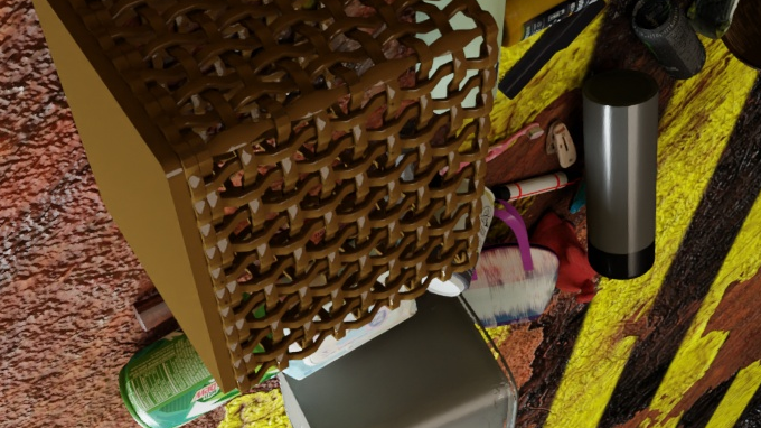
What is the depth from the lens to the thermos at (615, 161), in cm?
118.7
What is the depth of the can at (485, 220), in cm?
108.9
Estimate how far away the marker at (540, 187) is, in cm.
122.2
